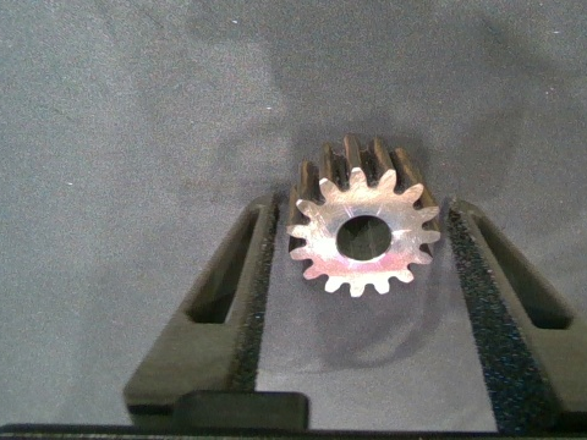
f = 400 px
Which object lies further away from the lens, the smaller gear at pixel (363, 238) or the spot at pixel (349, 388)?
The spot at pixel (349, 388).

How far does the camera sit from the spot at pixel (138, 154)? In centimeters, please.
Roughly 12.1 cm.

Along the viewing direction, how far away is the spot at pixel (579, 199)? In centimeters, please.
Roughly 12.3 cm.

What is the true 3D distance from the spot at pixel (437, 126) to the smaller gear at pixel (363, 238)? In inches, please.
Roughly 1.5 in.

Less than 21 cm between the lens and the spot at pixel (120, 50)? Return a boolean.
True

